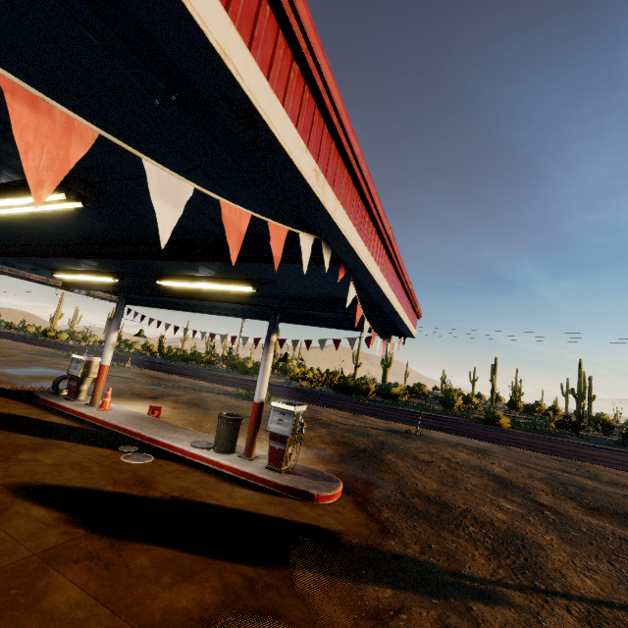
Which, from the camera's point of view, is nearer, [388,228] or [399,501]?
[388,228]

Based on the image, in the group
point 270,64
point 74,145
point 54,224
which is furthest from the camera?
point 54,224

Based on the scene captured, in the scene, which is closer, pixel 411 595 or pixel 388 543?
pixel 411 595

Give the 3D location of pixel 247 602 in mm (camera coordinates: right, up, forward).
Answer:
(-753, -3284, 3568)

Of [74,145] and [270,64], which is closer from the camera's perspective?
[74,145]

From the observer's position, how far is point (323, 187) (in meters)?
2.47

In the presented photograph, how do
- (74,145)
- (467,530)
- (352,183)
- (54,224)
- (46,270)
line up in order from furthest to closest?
(46,270)
(467,530)
(54,224)
(352,183)
(74,145)

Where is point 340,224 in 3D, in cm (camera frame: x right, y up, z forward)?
(25, 83, 289)

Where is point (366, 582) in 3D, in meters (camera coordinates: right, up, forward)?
(0.72, -3.67, 4.29)

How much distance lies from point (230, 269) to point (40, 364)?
20.5 meters

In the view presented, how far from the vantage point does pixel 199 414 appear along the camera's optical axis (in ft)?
40.6

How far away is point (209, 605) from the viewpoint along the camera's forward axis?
11.4ft

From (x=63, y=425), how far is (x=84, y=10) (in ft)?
33.2

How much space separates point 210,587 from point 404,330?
20.7 feet

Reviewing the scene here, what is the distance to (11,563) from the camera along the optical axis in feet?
12.0

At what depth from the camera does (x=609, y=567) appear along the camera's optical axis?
5559 millimetres

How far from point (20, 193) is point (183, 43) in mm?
3910

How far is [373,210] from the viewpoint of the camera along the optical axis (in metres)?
3.64

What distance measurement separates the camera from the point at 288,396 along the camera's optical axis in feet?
67.7

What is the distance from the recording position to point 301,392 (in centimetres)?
2491

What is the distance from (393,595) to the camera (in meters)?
4.12

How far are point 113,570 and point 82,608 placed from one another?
0.49 meters

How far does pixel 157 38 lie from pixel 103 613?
4749 mm
